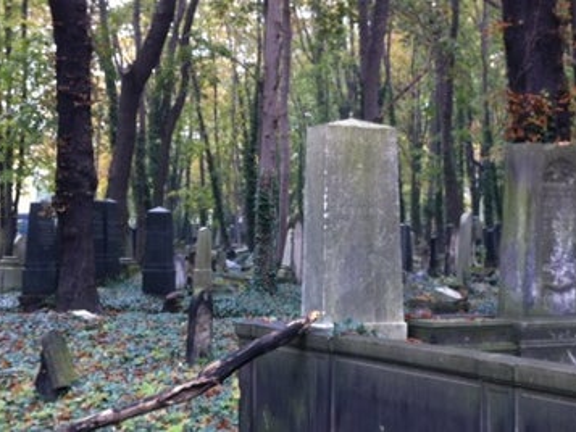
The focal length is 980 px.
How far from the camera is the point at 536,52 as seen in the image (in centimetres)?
1387

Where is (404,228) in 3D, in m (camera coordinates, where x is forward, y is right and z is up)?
(30.08, 3.57, -0.37)

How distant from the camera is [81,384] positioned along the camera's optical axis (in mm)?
9168

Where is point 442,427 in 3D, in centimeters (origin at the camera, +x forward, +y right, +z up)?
(539, 85, -117)

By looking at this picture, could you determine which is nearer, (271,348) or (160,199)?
(271,348)

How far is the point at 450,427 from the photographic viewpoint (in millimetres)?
5343

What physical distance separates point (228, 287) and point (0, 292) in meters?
4.97

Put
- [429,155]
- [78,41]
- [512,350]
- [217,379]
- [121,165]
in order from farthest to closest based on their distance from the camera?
[429,155] > [121,165] > [78,41] > [512,350] > [217,379]

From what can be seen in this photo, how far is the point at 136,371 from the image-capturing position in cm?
1007

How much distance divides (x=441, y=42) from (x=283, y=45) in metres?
4.97

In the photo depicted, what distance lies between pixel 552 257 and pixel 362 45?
18.2m

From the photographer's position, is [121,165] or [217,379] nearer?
[217,379]

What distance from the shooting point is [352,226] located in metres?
6.81

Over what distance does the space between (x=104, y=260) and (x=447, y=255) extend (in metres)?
11.3

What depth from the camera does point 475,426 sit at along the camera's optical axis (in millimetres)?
5201

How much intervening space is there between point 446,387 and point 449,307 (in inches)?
391

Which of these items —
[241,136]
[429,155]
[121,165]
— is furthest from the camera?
[241,136]

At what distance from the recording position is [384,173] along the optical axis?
6.91 m

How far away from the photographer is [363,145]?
684 cm

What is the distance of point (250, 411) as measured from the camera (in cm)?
707

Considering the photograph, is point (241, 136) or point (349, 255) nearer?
point (349, 255)

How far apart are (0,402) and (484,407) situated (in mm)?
4914

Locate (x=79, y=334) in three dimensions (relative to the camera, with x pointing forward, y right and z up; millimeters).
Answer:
(12715, -2698, -1537)
